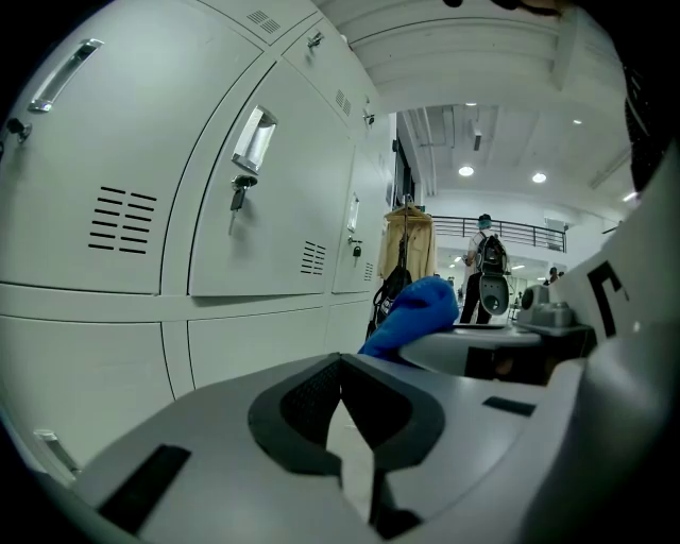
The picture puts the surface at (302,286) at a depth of 30.7 centimetres.
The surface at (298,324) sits 31.0 centimetres from the camera.
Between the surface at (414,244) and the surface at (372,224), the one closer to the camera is the surface at (372,224).
